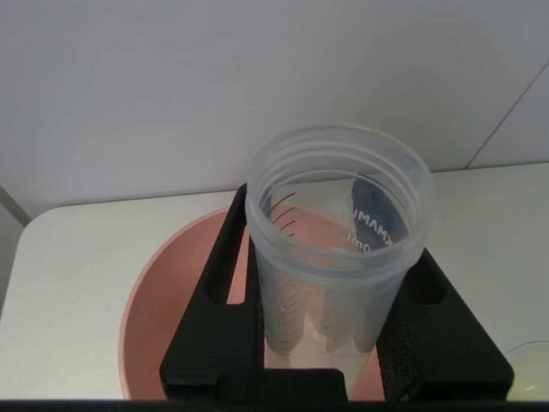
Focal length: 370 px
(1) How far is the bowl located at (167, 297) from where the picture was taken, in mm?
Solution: 222 millimetres
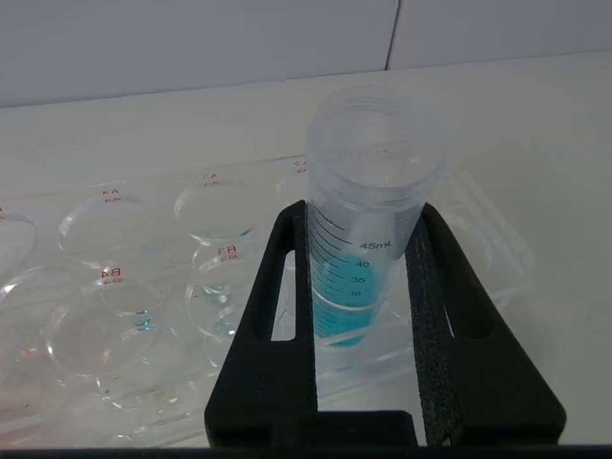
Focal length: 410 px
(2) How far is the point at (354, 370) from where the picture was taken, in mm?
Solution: 192 millimetres
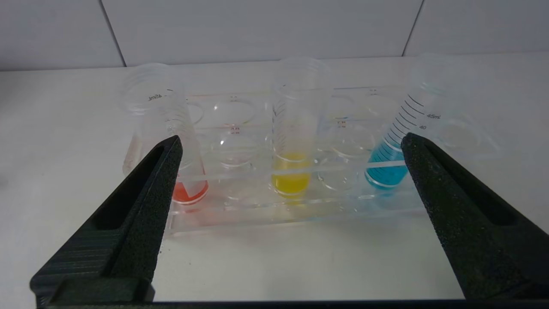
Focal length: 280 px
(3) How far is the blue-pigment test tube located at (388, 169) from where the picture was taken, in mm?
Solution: 206 millimetres
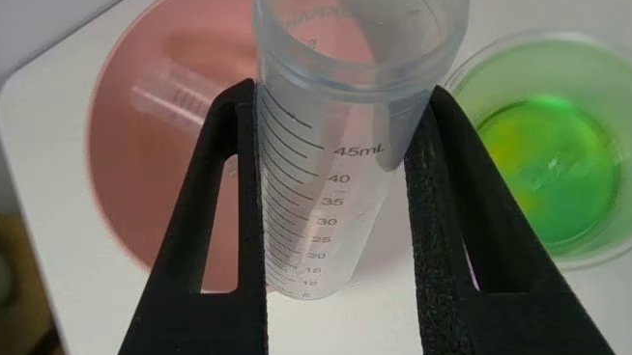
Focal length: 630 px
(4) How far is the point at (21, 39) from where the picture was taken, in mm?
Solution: 375 millimetres
